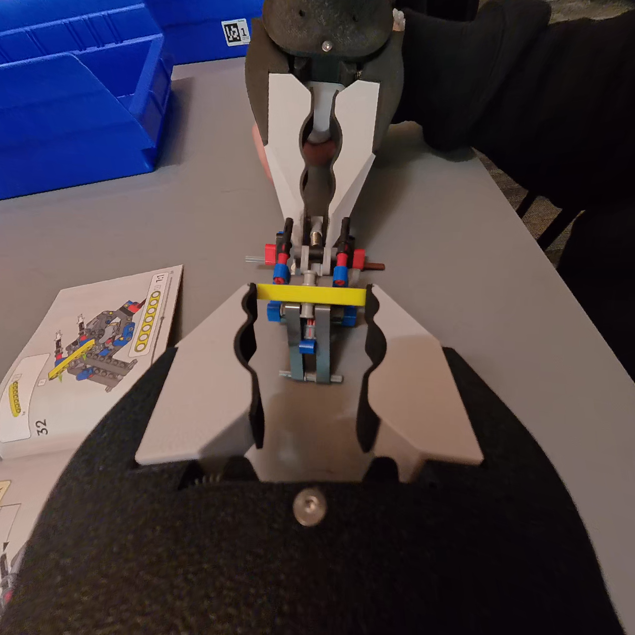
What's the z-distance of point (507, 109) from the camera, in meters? 0.223 meters, roughly.
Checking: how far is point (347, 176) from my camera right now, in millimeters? 162 millimeters or so.
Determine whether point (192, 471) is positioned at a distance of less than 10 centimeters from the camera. yes
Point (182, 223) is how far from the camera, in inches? Roughly 10.0 inches.
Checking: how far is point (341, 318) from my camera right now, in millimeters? Estimated at 169 millimeters.
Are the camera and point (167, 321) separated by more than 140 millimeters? yes
